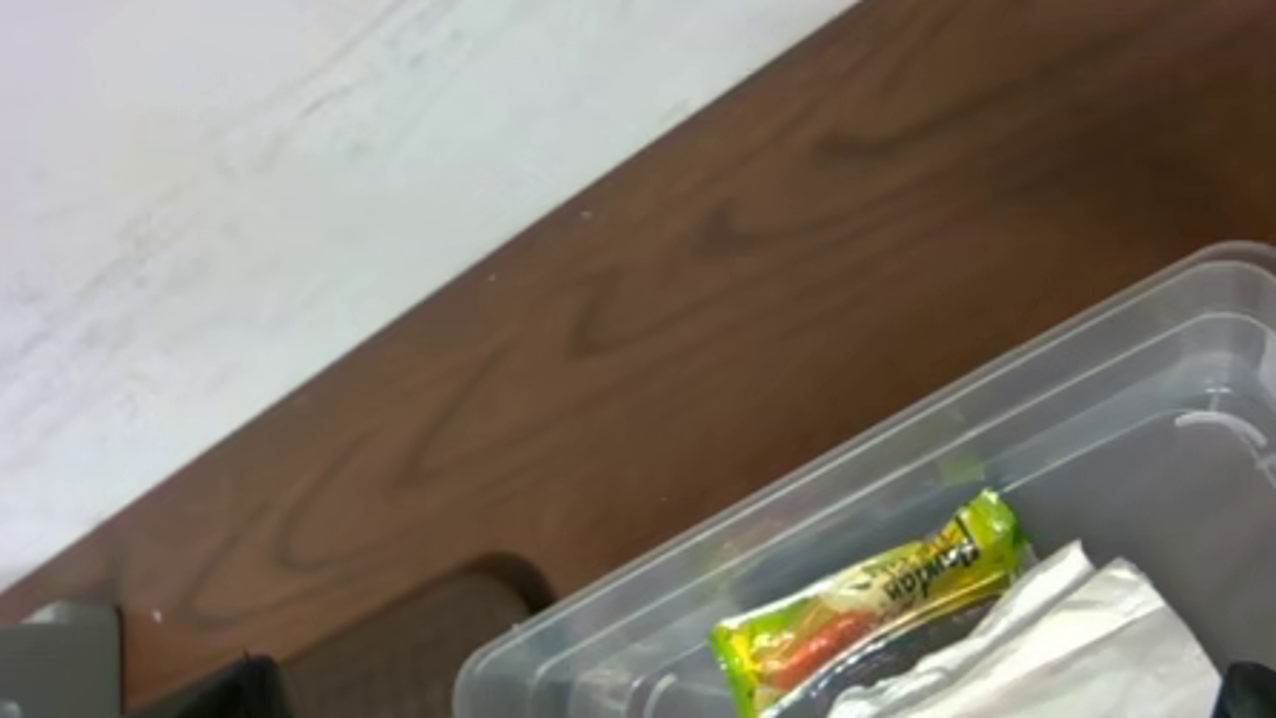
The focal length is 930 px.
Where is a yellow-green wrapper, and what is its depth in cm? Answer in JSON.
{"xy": [788, 645], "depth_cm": 36.6}
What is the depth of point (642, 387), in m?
0.479
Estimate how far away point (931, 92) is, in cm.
45.2
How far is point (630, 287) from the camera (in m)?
0.504
